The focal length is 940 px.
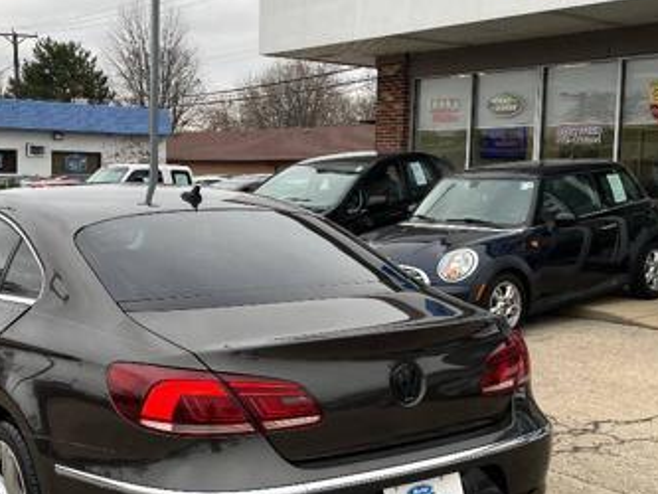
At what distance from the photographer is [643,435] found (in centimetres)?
567

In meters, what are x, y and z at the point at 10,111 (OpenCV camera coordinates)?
(-12.47, -5.32, 36.01)

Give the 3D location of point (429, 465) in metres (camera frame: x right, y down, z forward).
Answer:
(0.31, 0.67, 2.93)

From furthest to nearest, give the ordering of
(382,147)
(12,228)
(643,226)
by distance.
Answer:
(382,147), (643,226), (12,228)

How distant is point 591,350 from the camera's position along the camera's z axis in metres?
8.11

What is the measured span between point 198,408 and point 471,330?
3.50ft

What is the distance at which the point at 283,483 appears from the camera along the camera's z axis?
105 inches

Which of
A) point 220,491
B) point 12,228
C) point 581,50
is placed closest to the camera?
point 220,491

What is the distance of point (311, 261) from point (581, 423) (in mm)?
2862

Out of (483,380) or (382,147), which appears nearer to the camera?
(483,380)

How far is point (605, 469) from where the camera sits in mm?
5044

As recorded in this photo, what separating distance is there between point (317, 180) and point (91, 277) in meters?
8.64

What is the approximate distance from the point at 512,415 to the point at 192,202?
1589 mm

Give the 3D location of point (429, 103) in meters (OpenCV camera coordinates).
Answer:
(1.65, -2.38, 15.87)

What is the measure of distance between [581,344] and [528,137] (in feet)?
22.1

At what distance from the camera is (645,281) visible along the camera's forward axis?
1041 cm

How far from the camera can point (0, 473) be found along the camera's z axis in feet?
10.9

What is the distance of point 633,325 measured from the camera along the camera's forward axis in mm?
9211

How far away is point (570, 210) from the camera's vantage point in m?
9.42

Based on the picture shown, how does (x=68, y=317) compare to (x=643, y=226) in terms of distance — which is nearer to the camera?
(x=68, y=317)

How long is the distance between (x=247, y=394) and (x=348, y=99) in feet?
216

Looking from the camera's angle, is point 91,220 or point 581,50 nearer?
point 91,220

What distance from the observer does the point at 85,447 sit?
281 centimetres
